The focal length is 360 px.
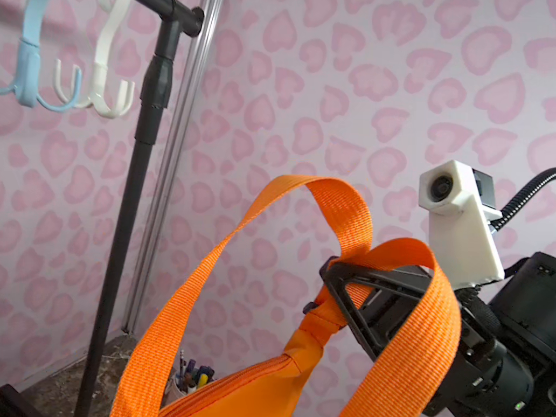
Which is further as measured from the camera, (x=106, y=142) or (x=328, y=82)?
(x=328, y=82)

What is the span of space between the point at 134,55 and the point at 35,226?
1.129ft

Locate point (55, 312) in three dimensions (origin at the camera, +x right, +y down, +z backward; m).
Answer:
(-0.476, 0.207, -0.698)

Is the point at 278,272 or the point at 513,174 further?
the point at 278,272

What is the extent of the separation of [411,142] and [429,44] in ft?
0.515

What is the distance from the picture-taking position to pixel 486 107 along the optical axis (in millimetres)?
698

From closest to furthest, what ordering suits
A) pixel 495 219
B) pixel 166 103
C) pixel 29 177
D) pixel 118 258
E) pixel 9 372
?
1. pixel 495 219
2. pixel 166 103
3. pixel 118 258
4. pixel 29 177
5. pixel 9 372

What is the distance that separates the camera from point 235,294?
86.9 centimetres

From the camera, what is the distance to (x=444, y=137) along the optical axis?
719mm

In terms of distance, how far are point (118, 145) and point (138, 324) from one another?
0.493 meters

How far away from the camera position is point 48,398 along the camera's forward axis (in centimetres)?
64.0

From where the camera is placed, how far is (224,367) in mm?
893

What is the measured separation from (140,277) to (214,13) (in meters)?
0.613

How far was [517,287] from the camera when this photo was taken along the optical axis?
31.1 cm

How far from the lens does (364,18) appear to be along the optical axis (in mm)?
741

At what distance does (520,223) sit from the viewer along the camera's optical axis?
0.695 m

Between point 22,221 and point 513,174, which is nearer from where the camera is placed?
point 22,221

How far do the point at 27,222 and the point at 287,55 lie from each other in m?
0.584

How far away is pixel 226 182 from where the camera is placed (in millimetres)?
851

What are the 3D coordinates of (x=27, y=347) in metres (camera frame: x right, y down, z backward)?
(-0.513, 0.265, -0.655)

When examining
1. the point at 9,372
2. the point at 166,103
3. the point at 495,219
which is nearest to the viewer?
the point at 495,219

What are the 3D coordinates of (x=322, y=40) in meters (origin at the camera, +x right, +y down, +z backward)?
(0.079, -0.303, -0.766)

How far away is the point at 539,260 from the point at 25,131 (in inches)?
25.76
